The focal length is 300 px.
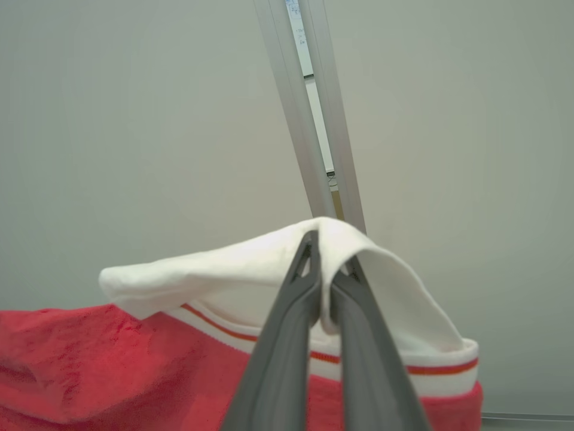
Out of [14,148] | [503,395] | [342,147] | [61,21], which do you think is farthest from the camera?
[14,148]

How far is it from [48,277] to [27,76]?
0.428 m

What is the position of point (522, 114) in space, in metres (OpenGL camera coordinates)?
(0.303, 0.130, -0.347)

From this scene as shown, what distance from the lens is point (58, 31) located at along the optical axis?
18.82 inches

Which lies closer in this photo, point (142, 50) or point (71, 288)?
point (142, 50)

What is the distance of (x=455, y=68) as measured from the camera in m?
0.349

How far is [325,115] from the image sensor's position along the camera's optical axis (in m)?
0.419

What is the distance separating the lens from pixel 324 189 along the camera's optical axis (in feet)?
1.526

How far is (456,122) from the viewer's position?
37.3cm

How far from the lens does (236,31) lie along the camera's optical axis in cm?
41.2

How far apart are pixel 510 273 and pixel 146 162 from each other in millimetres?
625

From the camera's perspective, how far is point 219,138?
1.560 ft

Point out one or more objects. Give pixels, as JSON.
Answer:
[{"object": "garment", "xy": [218, 272]}]

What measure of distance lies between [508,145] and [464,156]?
0.056m

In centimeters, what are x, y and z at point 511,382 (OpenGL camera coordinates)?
(42.7, -31.8, -51.4)

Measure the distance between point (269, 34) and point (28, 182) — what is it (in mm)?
552

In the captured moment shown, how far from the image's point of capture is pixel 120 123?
50.8 cm

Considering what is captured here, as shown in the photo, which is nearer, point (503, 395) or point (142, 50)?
point (142, 50)
